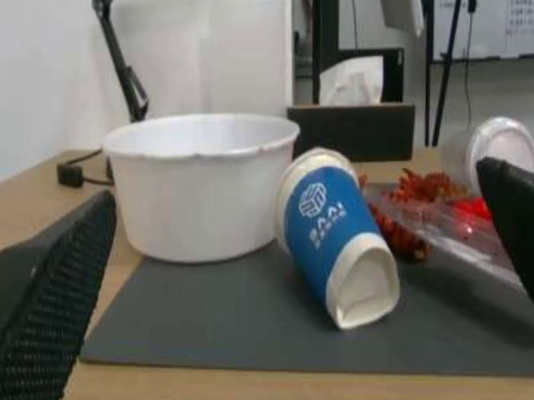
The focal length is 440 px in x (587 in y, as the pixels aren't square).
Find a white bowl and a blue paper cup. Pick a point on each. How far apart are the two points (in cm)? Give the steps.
White bowl: pixel (199, 176), depth ≈ 40.2 cm
Blue paper cup: pixel (324, 221), depth ≈ 34.9 cm
Difference across the image ≈ 11.0 cm
Depth difference = 40.2 - 34.9 = 5.3 cm
Straight-line distance = √(difference across the image² + depth difference²) = √(11.0² + 5.3²) = 12.2 cm
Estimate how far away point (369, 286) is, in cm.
32.9
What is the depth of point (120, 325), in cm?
34.2
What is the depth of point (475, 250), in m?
0.355
